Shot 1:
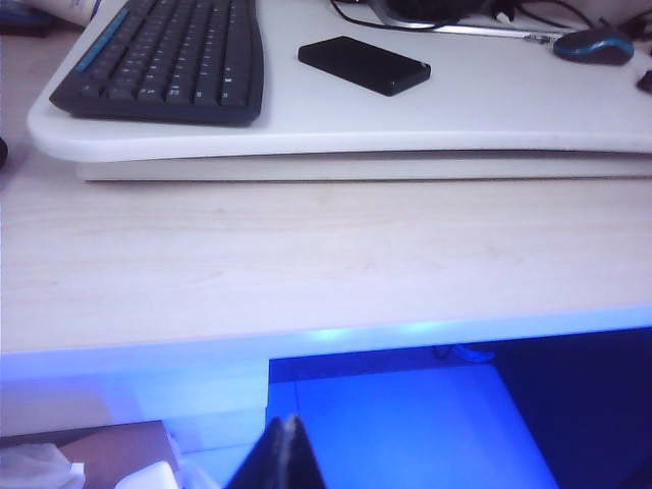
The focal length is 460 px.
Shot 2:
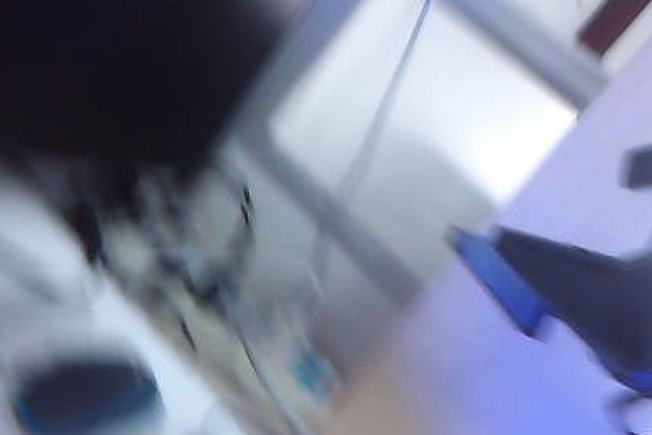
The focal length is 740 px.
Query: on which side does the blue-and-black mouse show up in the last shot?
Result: left
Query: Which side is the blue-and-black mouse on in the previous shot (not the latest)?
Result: right
